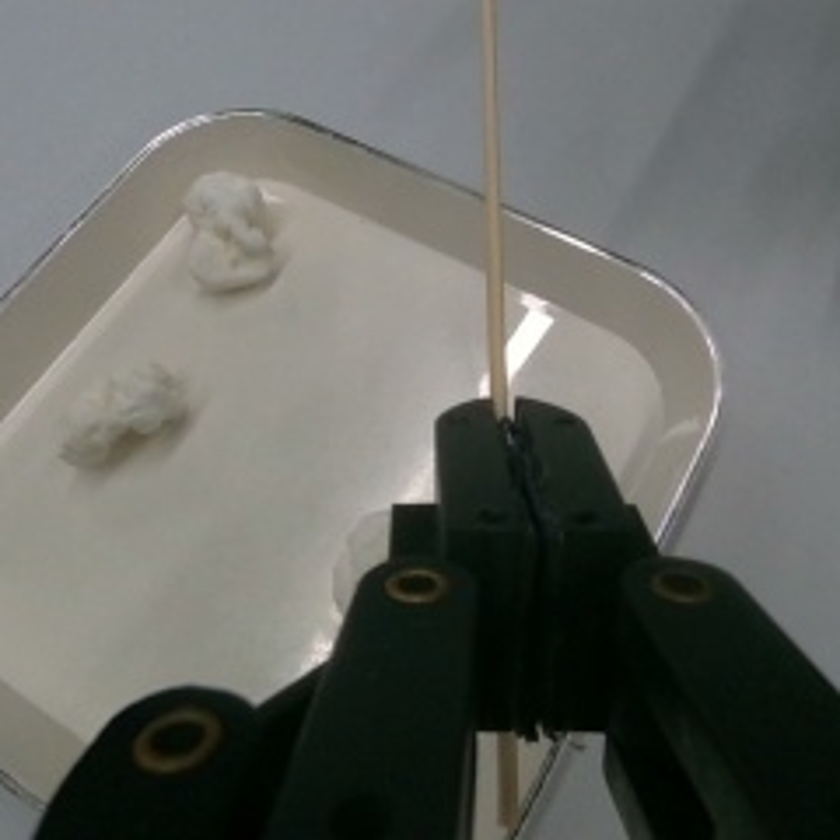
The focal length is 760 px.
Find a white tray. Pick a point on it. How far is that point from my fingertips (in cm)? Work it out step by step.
Where the fingertips would meet: at (492, 470), depth ≈ 11.4 cm
White tray: at (36, 586), depth ≈ 16.1 cm
Forward = object depth − fingertip depth = 16.1 − 11.4 = 4.7 cm
Right of the fingertips ≈ -9.3 cm
Down from the fingertips ≈ 2.8 cm
Total distance = √(forward² + right² + down²) = √(4.7² + (-9.3)² + 2.8²) = 10.8 cm
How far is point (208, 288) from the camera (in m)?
0.189
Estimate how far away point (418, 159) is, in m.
0.208
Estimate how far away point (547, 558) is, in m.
0.079
